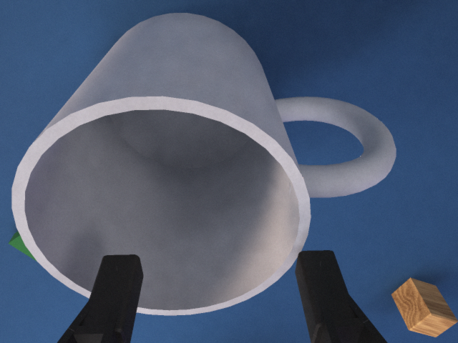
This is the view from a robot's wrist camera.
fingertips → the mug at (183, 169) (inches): 3.6
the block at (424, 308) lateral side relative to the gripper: right
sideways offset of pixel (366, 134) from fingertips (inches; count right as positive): +2.0
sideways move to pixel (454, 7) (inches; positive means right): +4.0
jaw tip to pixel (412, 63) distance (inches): 5.2
